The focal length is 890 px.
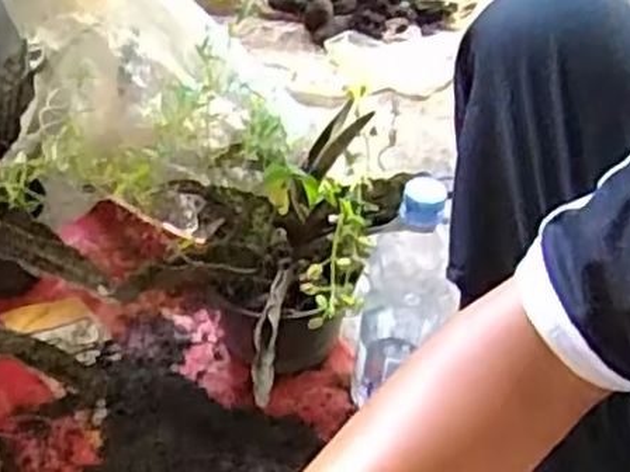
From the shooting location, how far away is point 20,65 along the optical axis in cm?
92.9

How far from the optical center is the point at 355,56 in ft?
3.981

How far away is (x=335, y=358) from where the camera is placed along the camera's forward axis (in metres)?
0.862

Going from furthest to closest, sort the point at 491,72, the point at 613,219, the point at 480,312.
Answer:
the point at 491,72 > the point at 480,312 > the point at 613,219

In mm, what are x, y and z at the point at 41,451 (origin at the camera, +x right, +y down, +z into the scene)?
(-238, 188, 771)

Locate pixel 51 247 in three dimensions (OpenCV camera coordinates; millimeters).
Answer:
(-241, 11, 809)

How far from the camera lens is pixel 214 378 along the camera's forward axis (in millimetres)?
841

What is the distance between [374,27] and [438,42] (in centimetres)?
9.3

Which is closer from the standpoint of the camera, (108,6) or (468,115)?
(468,115)

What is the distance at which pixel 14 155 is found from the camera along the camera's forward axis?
0.850 metres

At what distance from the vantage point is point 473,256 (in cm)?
55.4

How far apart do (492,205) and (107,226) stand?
54.0 cm

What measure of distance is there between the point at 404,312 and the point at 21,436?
353 millimetres

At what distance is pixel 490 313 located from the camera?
0.430 m

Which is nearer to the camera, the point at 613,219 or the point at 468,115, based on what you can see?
the point at 613,219

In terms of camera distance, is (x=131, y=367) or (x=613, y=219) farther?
(x=131, y=367)

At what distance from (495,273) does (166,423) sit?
1.203 ft

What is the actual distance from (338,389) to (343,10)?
2.167 ft

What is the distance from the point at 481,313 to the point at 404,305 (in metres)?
0.349

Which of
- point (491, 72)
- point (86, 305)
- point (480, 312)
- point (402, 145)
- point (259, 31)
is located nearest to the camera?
point (480, 312)

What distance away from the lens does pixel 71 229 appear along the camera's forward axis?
962 mm

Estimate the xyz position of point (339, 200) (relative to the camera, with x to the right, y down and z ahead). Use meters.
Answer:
(0.020, -0.029, 0.731)

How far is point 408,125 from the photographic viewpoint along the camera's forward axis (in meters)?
1.160
